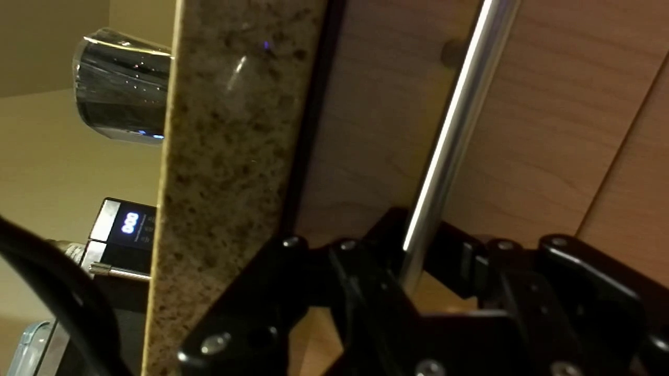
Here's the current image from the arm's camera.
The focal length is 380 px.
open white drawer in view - NO
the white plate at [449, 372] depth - can't see any white plate
viewer distance to the point at [225, 200] - 12.7 cm
